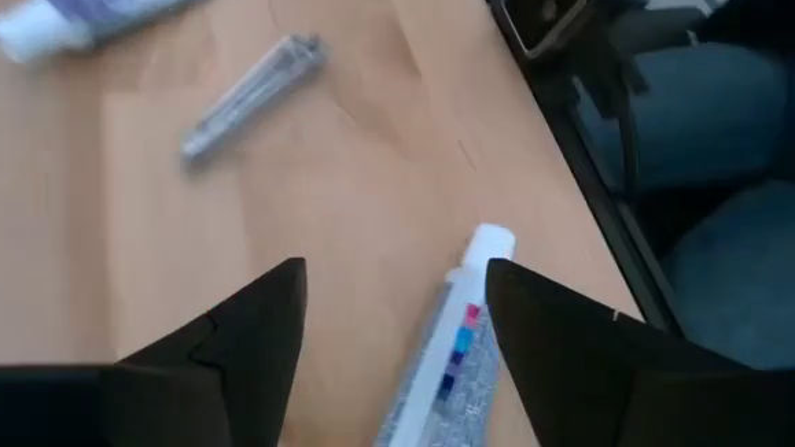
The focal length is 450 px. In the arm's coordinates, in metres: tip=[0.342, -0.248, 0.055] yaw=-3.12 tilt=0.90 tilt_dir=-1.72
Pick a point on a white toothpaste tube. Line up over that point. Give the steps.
White toothpaste tube: pixel (98, 3)
Where the gripper would land: (355, 337)
Gap right in the image ≈ -0.111 m
Gap up in the image ≈ 0.119 m
Image right, in the arm's axes = (cos(yaw), sin(yaw)) = (cos(-3.12), sin(-3.12)) = (-1.000, -0.022)
Image up, in the arm's axes = (-sin(yaw), cos(yaw)) = (0.022, -1.000)
Move = gap right × image right + gap up × image up = -0.111 × (-1.000, -0.022) + 0.119 × (0.022, -1.000) = (0.114, -0.117) m
Goal = tip + move = (0.342, -0.248) + (0.114, -0.117) = (0.456, -0.365) m
Length of the move = √(0.114² + (-0.117)²) = 0.163 m
Lined up already (within 0.02 m)? 0.163 ≥ 0.02, so no
